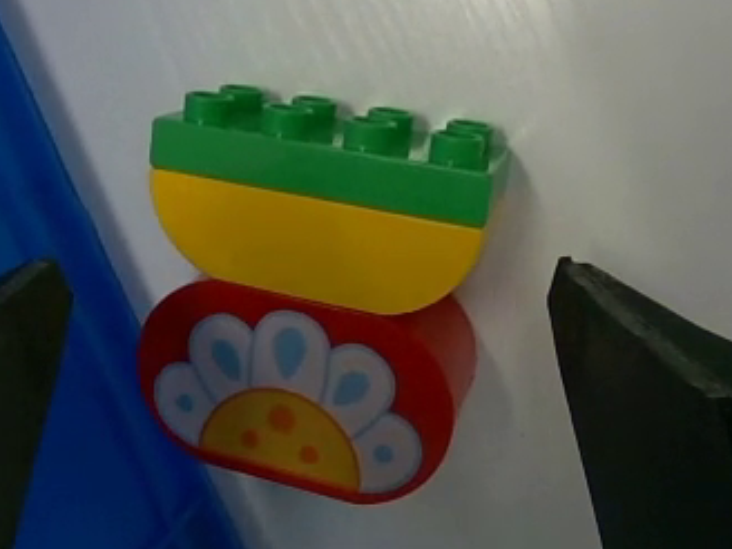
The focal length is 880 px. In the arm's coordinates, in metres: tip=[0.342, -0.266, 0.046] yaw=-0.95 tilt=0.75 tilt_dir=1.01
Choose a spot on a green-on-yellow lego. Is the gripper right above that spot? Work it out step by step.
Green-on-yellow lego: pixel (322, 199)
Where the gripper would land: (325, 272)
Gap right in the picture ≈ -0.001 m
Gap up in the picture ≈ 0.013 m
Picture right, in the arm's axes = (cos(yaw), sin(yaw)) = (cos(-0.95), sin(-0.95)) = (0.582, -0.813)
Picture up, in the arm's axes = (-sin(yaw), cos(yaw)) = (0.813, 0.582)
Move = gap right · picture right + gap up · picture up = -0.001 · (0.582, -0.813) + 0.013 · (0.813, 0.582) = (0.010, 0.008) m
Target = tip + move = (0.342, -0.266) + (0.010, 0.008) = (0.352, -0.258) m
Length of the move = √(0.010² + 0.008²) = 0.013 m
Lined up (within 0.02 m)? 0.013 < 0.02, so yes
